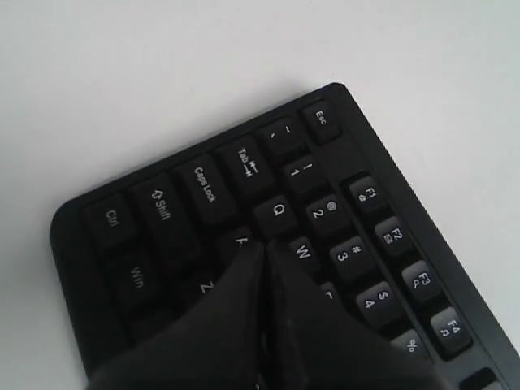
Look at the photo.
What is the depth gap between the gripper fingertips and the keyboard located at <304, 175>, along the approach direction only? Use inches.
2.1 in.
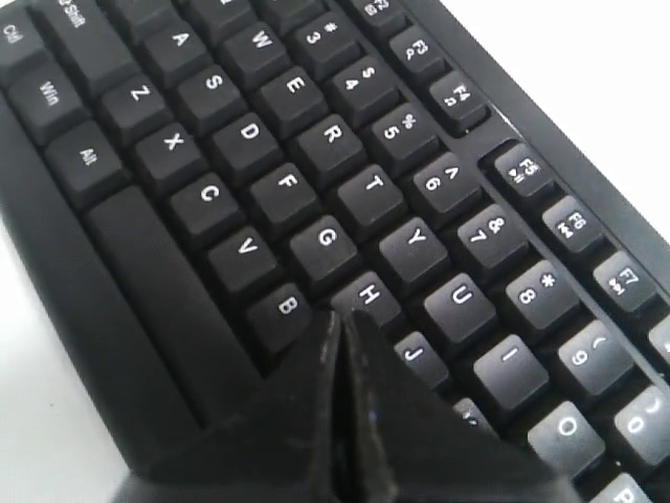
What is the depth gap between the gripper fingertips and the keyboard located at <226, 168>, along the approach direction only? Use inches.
1.5 in.
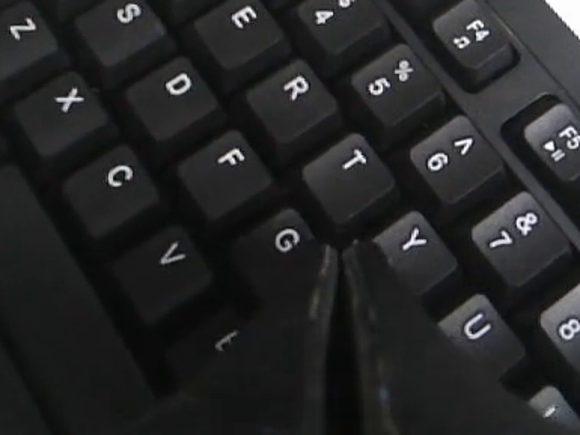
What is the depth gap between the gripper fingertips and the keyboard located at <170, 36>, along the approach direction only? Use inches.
1.9 in.
